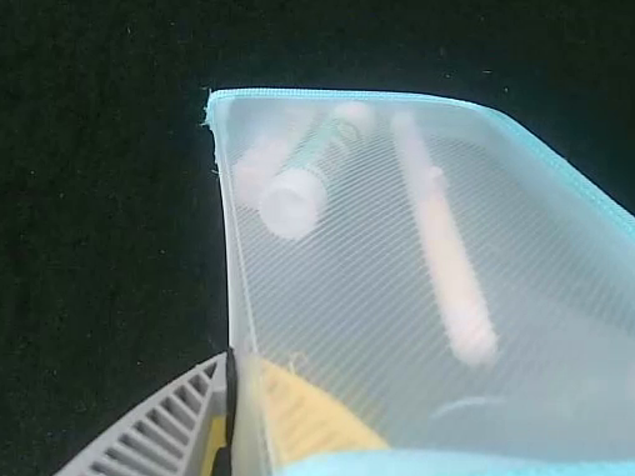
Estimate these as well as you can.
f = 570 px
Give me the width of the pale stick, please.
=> 1.8 cm.
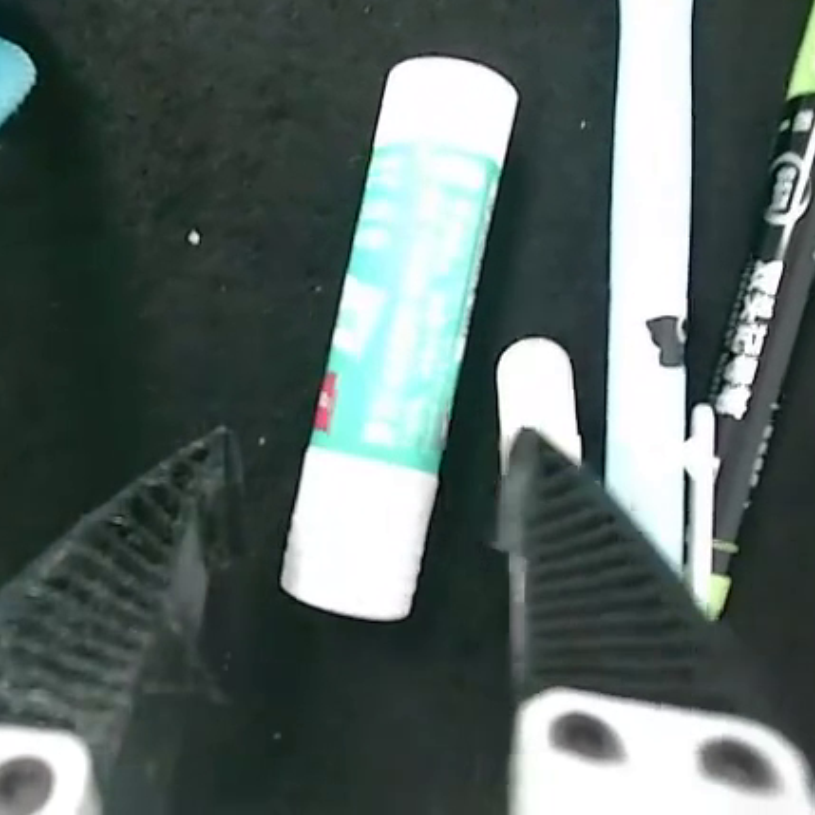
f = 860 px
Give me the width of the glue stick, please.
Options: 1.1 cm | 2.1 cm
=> 2.1 cm
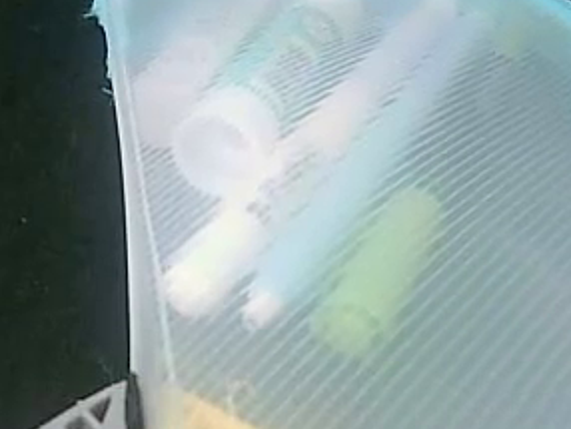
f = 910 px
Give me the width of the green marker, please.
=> 1.8 cm.
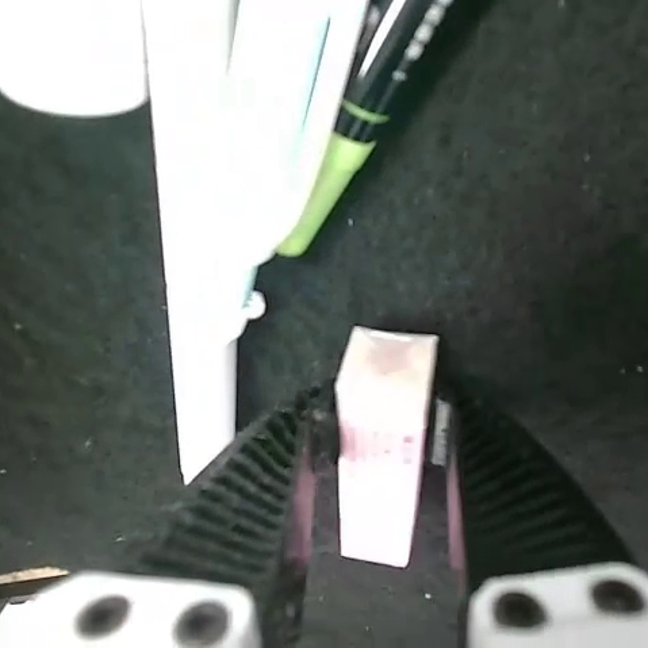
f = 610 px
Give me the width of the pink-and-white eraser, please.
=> 1.7 cm.
